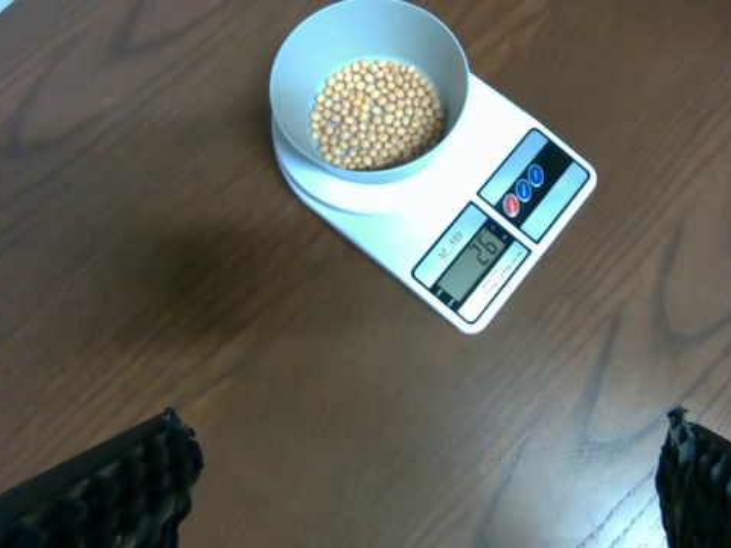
Query: The bowl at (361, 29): lateral and vertical shift needed to align the TCP? Roughly is fine.
Result: 5 cm to the left, 7 cm up
Query: How much space is there between your fingertips and the scale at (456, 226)? Roughly is fine.
Result: approx. 26 cm
Query: Suppose you drive the end effector forward by 53 cm. Would you still come up short of the bowl? Yes or no?
Result: no
Query: Is the gripper lined up with the red button to within 4 cm? Yes or no?
Result: no
Query: How deep is the red button relative to the fingertips, in the gripper's pointing direction? Roughly is fine.
Result: approx. 26 cm
